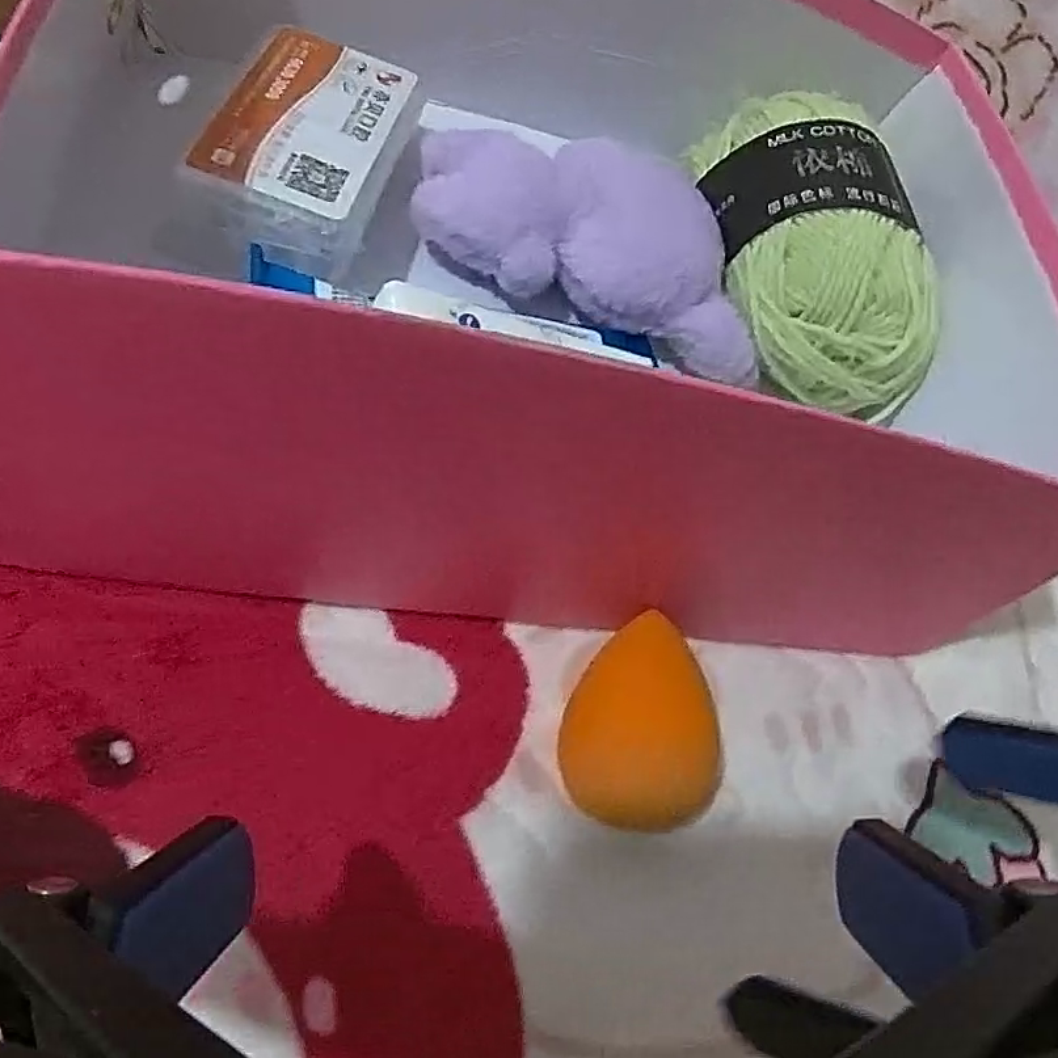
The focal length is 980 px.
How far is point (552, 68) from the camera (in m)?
0.31
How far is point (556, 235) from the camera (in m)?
0.28
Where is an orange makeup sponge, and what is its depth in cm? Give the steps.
Location: (639, 729)
Edge pixels: (618, 629), (652, 833)
Apparent size = √((652 - 618)² + (833 - 629)²) = 207 px
Physical size ≈ 5.0 cm
Distance from the camera = focal length × physical size / apparent size = 980 × 5.0 / 207 = 23.7 cm
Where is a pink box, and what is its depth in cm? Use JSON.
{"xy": [396, 501], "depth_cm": 19.0}
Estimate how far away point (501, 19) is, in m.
0.29
